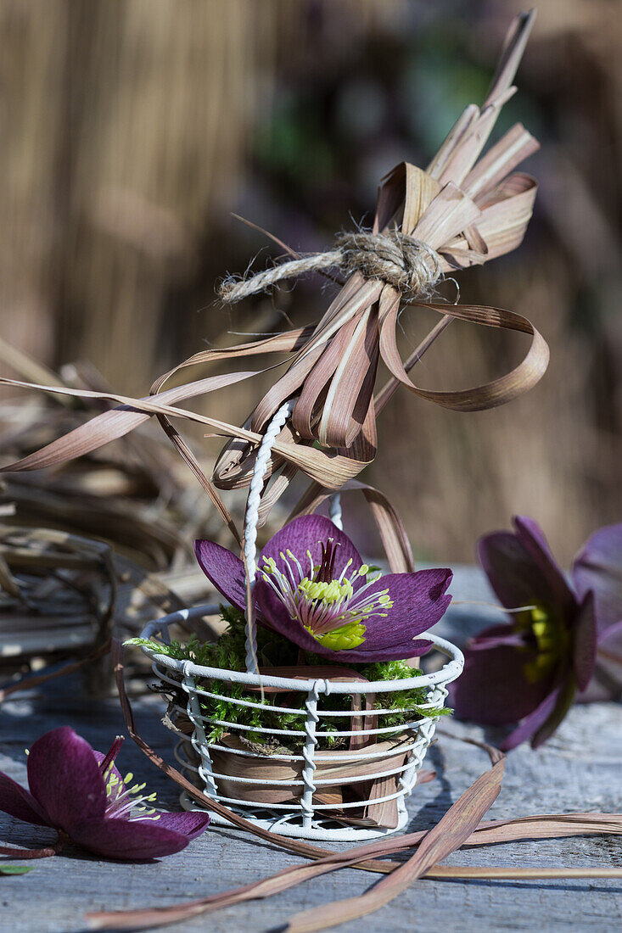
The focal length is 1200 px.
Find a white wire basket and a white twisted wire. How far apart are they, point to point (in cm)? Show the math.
White wire basket: pixel (310, 773), depth ≈ 26.9 cm
White twisted wire: pixel (255, 514), depth ≈ 26.4 cm
Offset across the image ≈ 5.9 cm
Depth offset = 26.9 − 26.4 = 0.5 cm
Straight-line distance = √(offset across the image² + depth offset²) = √(5.9² + 0.5²) = 5.9 cm
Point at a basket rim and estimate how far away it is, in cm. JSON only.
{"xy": [299, 684], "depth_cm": 26.1}
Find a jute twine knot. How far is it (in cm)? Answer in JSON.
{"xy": [352, 259], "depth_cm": 30.5}
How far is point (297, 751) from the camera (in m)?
0.27
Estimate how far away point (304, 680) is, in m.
0.26
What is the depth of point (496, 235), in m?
0.33
